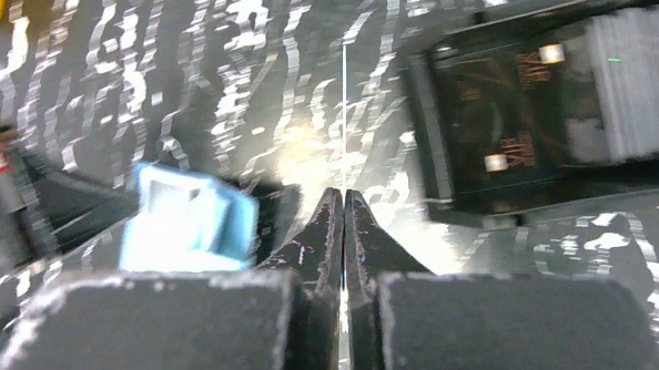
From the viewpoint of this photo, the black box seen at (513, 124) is 30.4 centimetres away.
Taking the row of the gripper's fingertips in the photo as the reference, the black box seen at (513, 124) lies above it.
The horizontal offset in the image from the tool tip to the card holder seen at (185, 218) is 13.6 centimetres to the left.
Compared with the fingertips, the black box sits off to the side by 11.6 centimetres to the right.
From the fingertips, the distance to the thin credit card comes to 19.4 centimetres.
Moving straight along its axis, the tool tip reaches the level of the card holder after 10.7 centimetres.
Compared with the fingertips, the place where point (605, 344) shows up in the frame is lower.
